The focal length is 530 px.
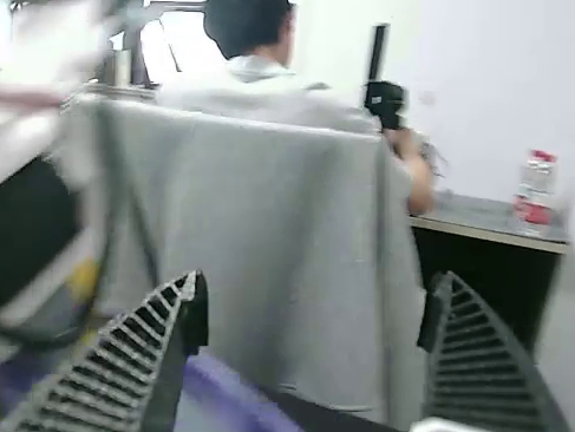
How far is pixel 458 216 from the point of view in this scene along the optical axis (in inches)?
55.55

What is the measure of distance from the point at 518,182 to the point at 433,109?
1.109 feet

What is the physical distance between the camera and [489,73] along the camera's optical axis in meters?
1.66

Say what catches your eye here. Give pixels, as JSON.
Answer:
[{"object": "pouch", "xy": [235, 414]}]

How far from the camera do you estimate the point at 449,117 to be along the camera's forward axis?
1723 millimetres

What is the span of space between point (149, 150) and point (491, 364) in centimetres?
57.2

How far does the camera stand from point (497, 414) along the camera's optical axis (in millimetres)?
86

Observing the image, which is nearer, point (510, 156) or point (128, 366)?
point (128, 366)

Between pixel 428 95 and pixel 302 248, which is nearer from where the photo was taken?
pixel 302 248

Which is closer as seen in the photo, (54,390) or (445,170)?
(54,390)

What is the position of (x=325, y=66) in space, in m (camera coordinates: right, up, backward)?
(0.133, 0.525, -1.870)

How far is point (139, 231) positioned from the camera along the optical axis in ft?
2.12

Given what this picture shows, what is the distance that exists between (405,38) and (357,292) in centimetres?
133.5

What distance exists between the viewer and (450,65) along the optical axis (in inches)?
66.79

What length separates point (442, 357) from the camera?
0.10 meters

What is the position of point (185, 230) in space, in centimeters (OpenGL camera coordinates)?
(-11.8, -1.7, -61.7)

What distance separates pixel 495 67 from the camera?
5.395 feet

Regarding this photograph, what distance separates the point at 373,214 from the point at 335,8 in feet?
4.59
